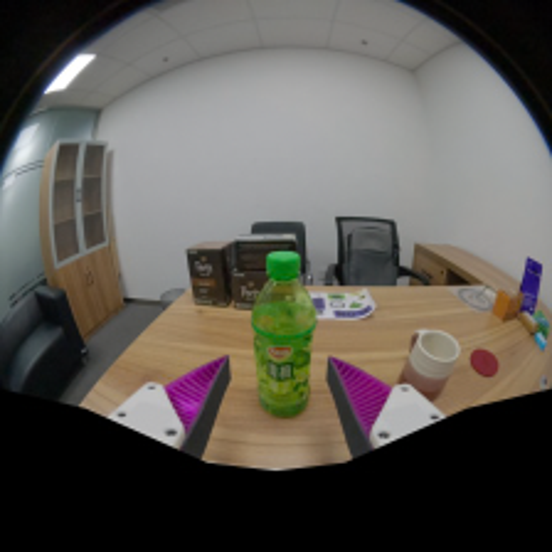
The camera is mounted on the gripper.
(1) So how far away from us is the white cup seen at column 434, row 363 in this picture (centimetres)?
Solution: 18.8
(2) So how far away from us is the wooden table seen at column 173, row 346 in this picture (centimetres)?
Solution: 40.0
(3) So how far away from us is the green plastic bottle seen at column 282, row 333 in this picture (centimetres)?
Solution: 18.6
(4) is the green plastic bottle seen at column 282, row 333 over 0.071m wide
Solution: No
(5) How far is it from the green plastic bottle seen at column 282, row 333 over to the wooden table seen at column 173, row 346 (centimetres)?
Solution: 32.5
